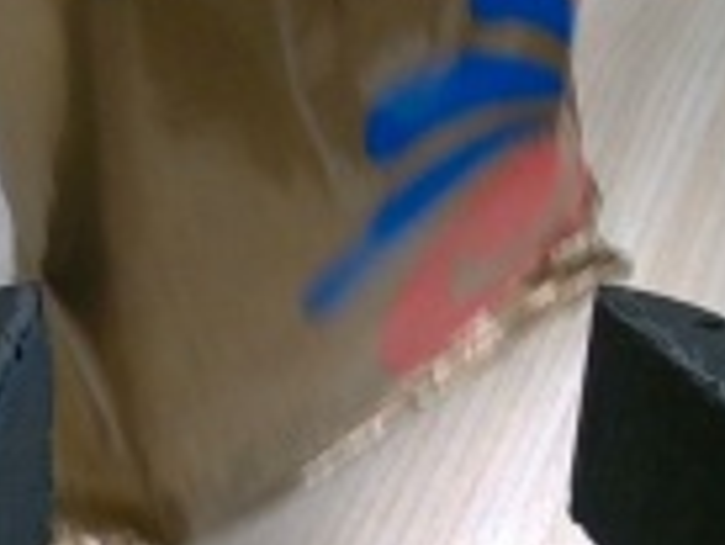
How far does the surface at (119, 330) sit from the surface at (674, 145) in inches? Answer in JSON.
=> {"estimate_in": 5.9}
What's the z-distance of the surface at (674, 145) from the camera in inches? Answer in JSON.
=> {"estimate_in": 8.8}
I'd like the distance from the camera to the surface at (410, 505). (Unit: inches) Answer in JSON.
=> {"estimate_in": 6.3}
Is the surface at (119, 330) set back farther from the camera than the surface at (531, 531)? Answer in JSON.
=> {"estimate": false}
For the log: distance between the surface at (706, 267) and the surface at (436, 462) in inches? Answer in JSON.
=> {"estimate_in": 2.7}
How far does the surface at (706, 267) lie from the point of view of this shot in inches? Answer in JSON.
=> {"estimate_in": 8.1}
I'd like the distance from the camera to the surface at (436, 462). (Unit: inches) Answer in JSON.
=> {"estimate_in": 6.6}
